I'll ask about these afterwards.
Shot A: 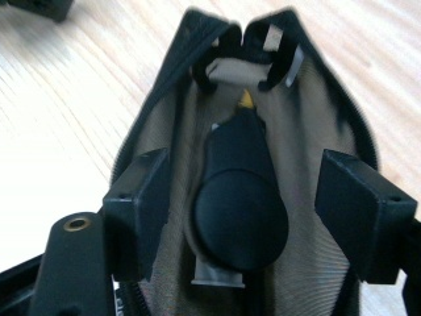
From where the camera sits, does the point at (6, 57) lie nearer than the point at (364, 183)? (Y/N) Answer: N
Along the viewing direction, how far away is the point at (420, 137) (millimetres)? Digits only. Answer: 200
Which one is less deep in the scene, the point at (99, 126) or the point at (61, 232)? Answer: point at (61, 232)
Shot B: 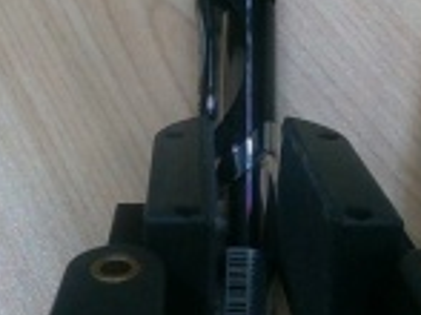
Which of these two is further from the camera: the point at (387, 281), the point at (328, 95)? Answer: point at (328, 95)
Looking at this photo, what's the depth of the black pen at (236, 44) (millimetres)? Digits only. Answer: 99
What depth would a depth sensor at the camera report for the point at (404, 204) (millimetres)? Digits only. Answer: 116
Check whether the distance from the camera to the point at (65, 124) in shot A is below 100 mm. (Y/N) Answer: N
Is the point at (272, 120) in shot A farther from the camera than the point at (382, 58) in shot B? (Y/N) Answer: Y
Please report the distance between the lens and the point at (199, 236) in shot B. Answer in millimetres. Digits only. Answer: 76
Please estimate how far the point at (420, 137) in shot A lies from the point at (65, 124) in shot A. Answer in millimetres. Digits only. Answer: 245
